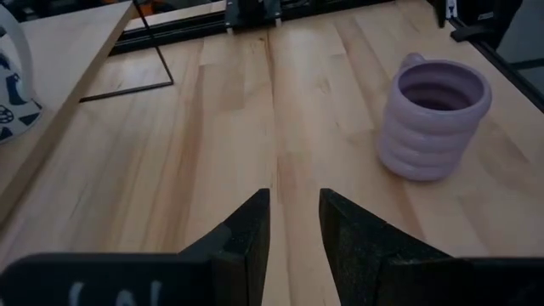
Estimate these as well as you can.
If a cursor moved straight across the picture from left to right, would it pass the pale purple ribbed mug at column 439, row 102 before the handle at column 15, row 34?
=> no
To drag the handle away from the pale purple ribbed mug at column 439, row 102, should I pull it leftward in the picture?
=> yes
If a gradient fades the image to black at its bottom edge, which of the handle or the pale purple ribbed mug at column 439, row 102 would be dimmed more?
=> the pale purple ribbed mug
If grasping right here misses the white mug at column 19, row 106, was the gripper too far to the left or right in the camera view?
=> right
